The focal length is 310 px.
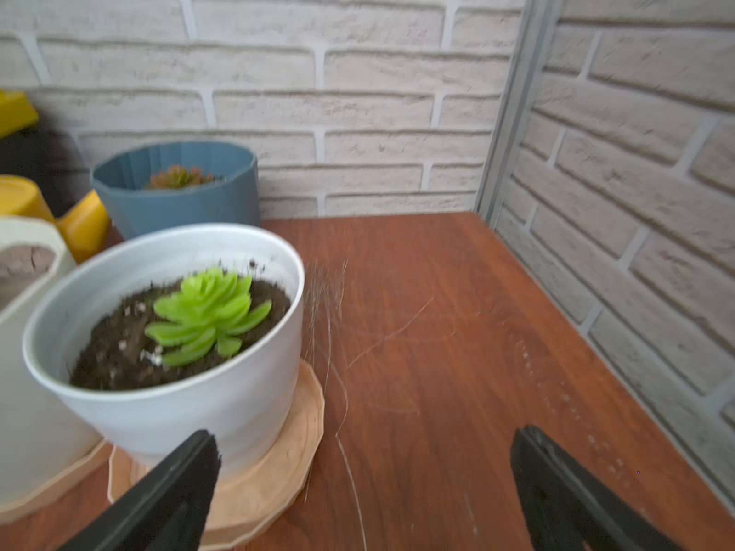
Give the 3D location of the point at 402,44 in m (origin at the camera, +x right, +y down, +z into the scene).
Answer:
(0.046, -0.281, 0.398)

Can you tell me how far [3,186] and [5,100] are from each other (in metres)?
0.152

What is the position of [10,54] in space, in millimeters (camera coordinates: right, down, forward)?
(-404, -233, 344)

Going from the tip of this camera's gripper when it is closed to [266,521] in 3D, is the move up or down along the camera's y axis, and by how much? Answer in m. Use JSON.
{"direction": "down", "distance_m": 0.085}

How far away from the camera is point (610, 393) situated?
0.840 feet

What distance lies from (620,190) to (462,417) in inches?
11.05

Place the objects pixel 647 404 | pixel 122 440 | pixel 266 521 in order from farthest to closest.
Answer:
pixel 647 404, pixel 266 521, pixel 122 440

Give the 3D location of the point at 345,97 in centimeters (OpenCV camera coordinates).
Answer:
(-3.1, -23.0, 42.4)

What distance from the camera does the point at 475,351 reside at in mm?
286

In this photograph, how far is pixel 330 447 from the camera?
0.222m

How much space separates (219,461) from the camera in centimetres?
10.0

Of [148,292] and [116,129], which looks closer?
[148,292]

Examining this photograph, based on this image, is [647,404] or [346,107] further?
[346,107]

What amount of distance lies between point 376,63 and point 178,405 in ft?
1.415

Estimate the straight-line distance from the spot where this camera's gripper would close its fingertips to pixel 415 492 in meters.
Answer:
0.138

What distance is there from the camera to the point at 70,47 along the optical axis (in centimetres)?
35.3

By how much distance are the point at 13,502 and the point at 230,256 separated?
174mm

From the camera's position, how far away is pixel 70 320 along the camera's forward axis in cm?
16.4

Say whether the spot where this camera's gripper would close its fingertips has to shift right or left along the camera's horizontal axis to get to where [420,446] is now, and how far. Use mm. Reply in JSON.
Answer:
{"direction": "right", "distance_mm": 37}

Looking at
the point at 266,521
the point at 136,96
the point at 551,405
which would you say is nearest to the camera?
the point at 266,521

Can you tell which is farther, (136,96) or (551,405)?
(136,96)

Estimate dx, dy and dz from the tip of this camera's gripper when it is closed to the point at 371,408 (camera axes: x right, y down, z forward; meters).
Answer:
(0.003, 0.049, 0.149)

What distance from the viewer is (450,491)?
0.667 feet

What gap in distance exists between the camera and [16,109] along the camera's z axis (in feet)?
1.071

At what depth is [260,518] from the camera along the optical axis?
0.612 feet

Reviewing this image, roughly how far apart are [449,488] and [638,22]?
0.420m

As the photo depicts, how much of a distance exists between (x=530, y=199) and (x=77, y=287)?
0.507 meters
